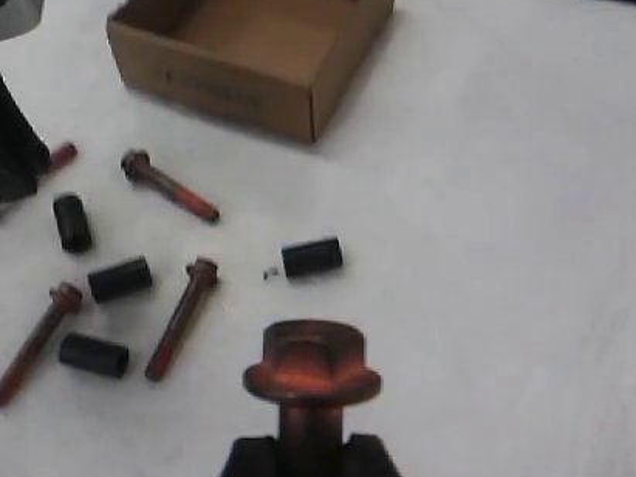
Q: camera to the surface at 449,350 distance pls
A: 41.9 cm.
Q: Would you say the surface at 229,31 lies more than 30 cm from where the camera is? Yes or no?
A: Yes.
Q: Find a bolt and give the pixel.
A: 311,384
